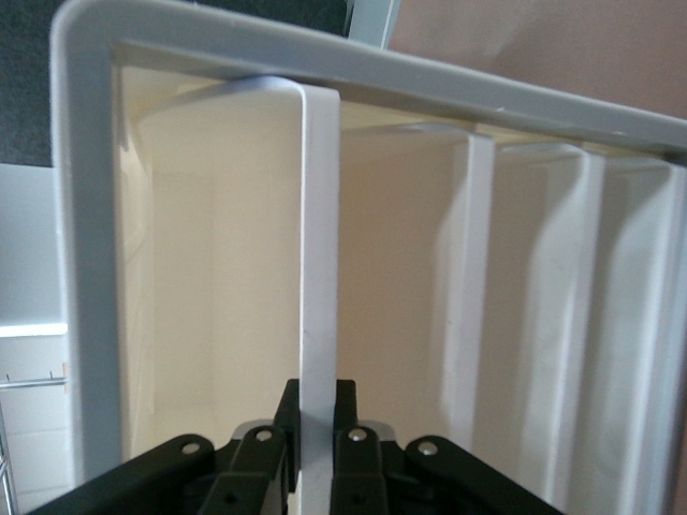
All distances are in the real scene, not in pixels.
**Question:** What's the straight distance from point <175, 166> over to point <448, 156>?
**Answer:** 18.7 centimetres

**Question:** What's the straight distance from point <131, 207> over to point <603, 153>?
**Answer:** 21.6 centimetres

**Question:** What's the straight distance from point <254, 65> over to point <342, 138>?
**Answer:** 6.6 centimetres

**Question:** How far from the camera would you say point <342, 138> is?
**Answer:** 17.8 centimetres

